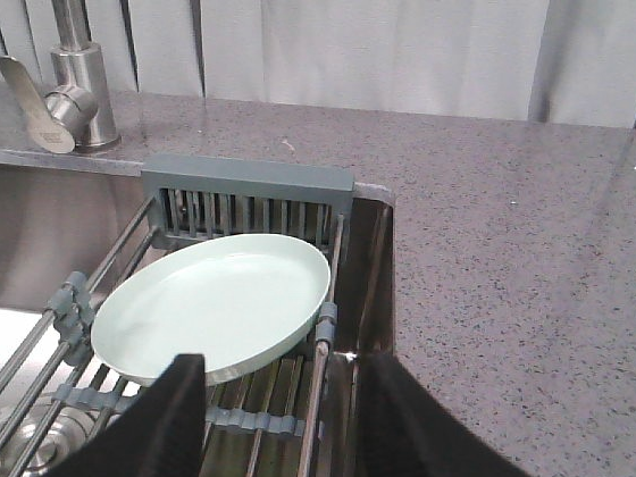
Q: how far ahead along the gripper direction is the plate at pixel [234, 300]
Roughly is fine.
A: Estimated 12 in.
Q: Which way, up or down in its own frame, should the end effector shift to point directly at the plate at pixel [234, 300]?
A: Move down.
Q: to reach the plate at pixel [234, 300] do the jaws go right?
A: No.
